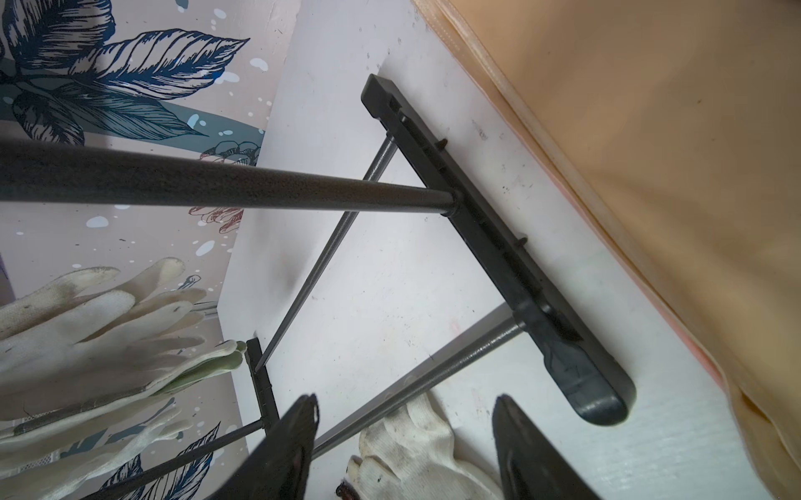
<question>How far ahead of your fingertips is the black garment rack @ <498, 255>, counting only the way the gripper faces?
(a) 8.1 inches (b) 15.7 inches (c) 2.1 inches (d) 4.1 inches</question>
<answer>d</answer>
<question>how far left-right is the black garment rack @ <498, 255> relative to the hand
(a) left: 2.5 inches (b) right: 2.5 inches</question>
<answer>b</answer>
